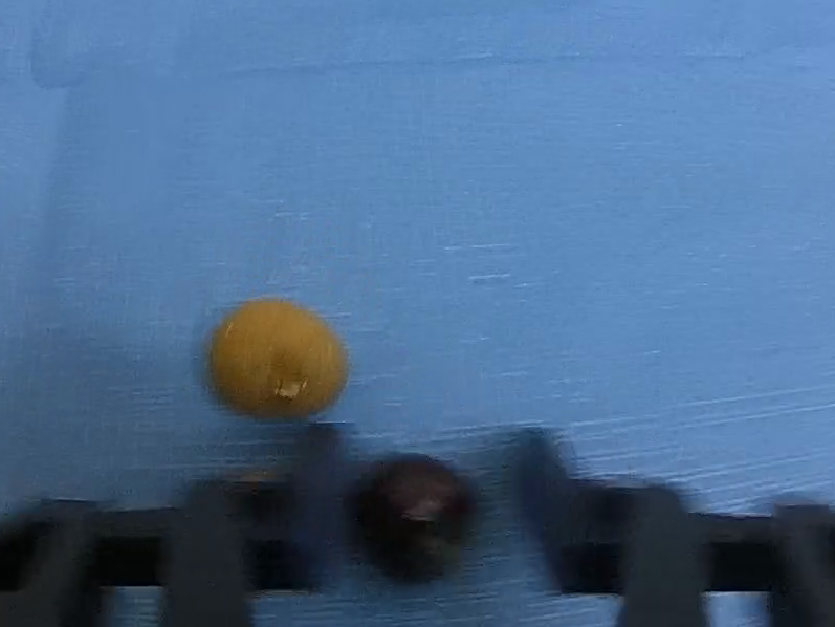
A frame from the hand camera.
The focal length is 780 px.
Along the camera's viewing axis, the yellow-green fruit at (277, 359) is 15.3 centimeters out.
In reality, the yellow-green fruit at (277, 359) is 2.9 centimeters wide.
